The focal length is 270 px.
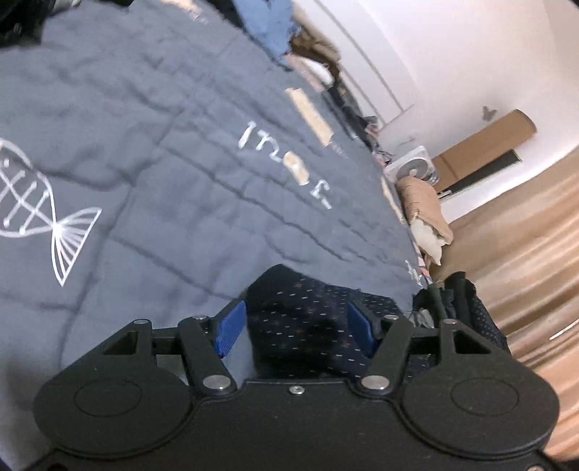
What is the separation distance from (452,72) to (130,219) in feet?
6.892

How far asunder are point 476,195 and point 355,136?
115.0cm

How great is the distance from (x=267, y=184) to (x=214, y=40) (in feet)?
1.233

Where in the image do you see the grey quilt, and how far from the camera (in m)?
[163, 163], 0.196 m

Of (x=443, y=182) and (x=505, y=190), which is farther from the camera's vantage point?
(x=443, y=182)

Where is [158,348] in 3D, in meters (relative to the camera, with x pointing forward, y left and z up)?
(0.085, 0.052, -0.041)

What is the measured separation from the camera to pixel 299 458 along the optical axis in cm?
3.7

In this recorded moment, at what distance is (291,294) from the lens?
18.8 centimetres

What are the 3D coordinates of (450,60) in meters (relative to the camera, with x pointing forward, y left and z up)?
(1.344, -1.065, 1.236)

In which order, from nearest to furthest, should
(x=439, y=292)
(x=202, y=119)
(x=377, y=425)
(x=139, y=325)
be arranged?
(x=377, y=425) < (x=139, y=325) < (x=202, y=119) < (x=439, y=292)

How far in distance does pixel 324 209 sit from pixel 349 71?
4.615 feet

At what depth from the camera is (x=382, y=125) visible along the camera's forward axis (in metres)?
1.698

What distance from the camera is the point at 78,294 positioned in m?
0.105

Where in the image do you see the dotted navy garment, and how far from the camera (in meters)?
(308,326), 0.174 meters

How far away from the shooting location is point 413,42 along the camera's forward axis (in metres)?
1.277

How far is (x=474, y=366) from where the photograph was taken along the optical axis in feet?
0.189

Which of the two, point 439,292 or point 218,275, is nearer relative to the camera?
point 218,275

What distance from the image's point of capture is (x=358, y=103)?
153.2cm

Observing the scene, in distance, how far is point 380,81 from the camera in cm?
146.3
